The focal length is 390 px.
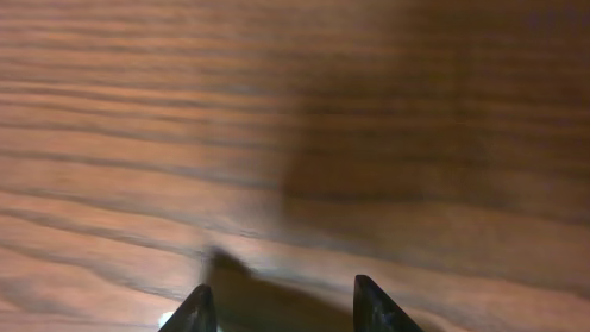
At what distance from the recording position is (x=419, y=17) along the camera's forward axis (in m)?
0.15

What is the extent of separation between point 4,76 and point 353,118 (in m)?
0.14

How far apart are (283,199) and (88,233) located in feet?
0.26

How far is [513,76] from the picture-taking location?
0.14m

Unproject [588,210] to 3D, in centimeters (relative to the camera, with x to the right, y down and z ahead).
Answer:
(10.3, 1.6, 14.1)

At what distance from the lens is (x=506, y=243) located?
14.1 centimetres

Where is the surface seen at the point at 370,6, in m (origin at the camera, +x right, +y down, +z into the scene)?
(0.028, -0.060, 0.147)

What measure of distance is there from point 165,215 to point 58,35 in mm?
86

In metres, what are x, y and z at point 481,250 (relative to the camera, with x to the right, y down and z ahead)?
(0.067, 0.031, 0.141)

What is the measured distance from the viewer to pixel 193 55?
14.9 cm

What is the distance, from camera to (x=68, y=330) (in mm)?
147

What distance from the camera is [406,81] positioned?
0.14 meters

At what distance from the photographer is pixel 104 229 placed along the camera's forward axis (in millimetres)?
148

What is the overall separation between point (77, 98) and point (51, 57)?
2.0 centimetres

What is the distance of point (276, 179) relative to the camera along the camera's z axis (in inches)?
5.73

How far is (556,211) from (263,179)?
0.346ft

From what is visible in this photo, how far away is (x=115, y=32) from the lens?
0.494ft

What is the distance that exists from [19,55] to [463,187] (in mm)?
182
